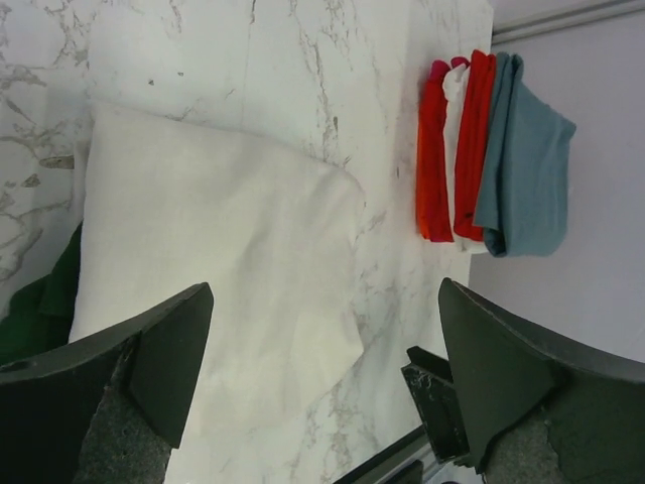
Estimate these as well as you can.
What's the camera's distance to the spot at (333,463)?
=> 0.431 metres
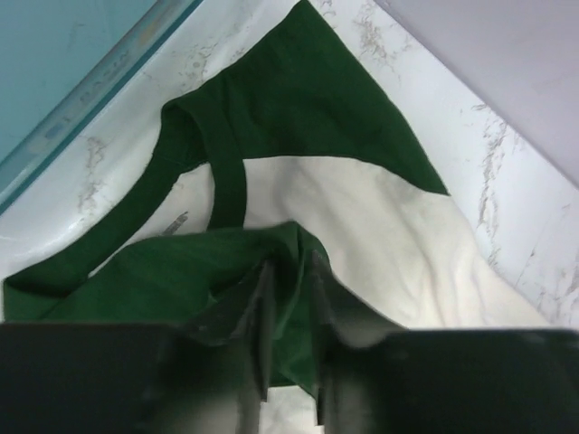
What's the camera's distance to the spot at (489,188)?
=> 0.344 metres
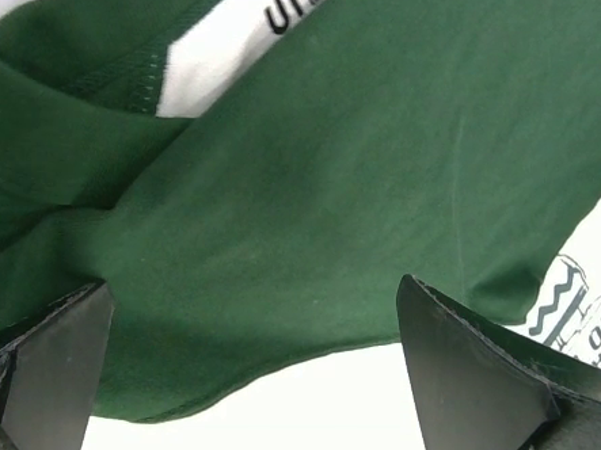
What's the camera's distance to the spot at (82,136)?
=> 0.123 metres
